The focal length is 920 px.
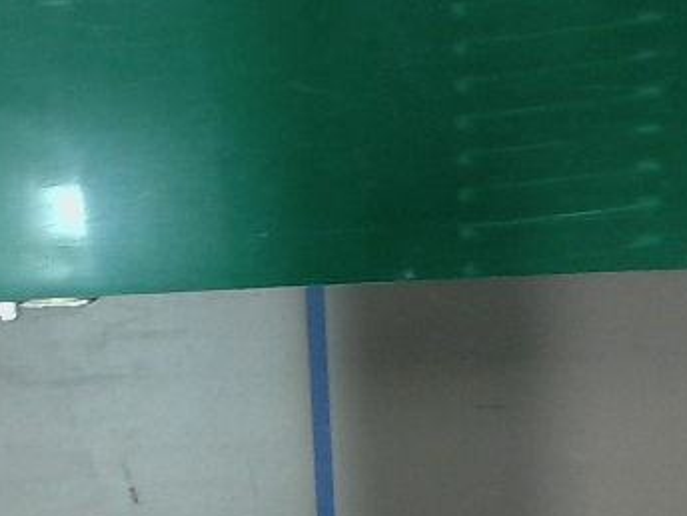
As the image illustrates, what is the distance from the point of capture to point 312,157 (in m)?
0.393

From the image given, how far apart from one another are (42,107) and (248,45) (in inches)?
3.57

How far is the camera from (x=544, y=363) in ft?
1.589

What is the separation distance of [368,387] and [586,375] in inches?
4.36

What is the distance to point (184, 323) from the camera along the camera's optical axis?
18.53 inches

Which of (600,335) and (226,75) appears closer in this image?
(226,75)

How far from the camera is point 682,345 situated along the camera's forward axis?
1.597 feet

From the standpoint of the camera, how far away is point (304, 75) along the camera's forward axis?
0.388 metres

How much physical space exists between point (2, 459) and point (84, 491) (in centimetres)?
4.7

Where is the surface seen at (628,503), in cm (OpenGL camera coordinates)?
(14.9, -12.9, -49.9)

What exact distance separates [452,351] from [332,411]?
2.72 inches

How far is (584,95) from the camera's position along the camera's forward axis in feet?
1.301

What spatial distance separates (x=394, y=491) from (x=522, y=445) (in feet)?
0.232

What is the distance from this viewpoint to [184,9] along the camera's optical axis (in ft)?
1.249

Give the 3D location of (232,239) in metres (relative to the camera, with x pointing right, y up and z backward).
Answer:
(-0.048, 0.008, -0.396)

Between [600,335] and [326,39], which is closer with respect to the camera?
[326,39]

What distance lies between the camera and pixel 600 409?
490 millimetres

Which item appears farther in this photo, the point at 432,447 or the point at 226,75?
the point at 432,447

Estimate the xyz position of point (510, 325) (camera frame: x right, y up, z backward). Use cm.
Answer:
(8.4, -3.4, -48.0)

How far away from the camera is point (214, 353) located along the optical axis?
1.555 ft

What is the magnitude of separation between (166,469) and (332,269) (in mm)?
163
